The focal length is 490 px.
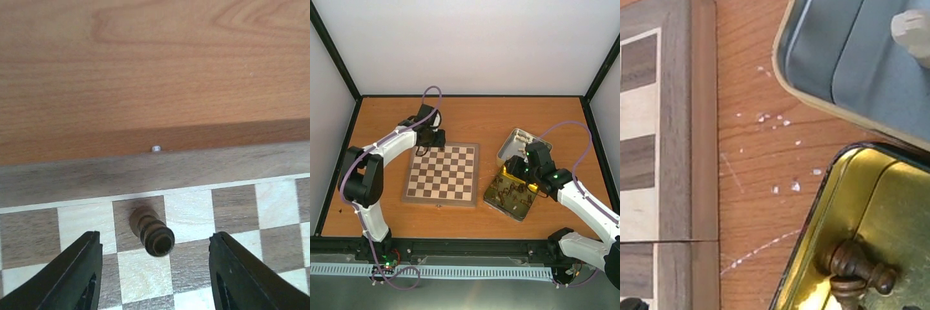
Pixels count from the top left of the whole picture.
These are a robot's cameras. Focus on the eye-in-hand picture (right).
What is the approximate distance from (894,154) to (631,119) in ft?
0.559

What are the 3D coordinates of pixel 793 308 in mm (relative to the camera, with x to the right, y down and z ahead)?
(7, 63, 201)

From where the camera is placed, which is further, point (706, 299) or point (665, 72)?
point (665, 72)

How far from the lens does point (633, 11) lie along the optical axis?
292 mm

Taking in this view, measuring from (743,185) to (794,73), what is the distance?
80 millimetres

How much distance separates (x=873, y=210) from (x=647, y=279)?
12.6 cm

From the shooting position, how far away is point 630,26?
0.292 meters

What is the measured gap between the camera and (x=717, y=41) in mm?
286

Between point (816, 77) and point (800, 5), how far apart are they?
3.8cm

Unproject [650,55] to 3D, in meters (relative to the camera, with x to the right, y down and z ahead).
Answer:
(-0.072, -0.058, 0.279)

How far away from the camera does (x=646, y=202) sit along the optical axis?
0.264 meters

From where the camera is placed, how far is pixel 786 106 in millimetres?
254

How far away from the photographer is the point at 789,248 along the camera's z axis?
0.795 feet

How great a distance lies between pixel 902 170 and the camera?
21.3 cm

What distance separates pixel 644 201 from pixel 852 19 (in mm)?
145

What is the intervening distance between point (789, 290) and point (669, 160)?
107 millimetres

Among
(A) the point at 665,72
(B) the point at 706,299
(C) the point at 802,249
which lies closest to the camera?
(C) the point at 802,249

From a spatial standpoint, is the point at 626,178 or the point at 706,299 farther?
the point at 626,178

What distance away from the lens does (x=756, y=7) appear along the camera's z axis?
27.3 cm

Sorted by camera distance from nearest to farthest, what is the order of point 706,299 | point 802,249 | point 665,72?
1. point 802,249
2. point 706,299
3. point 665,72

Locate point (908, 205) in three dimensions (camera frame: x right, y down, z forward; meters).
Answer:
(0.057, 0.022, 0.209)

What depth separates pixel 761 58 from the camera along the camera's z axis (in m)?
0.267
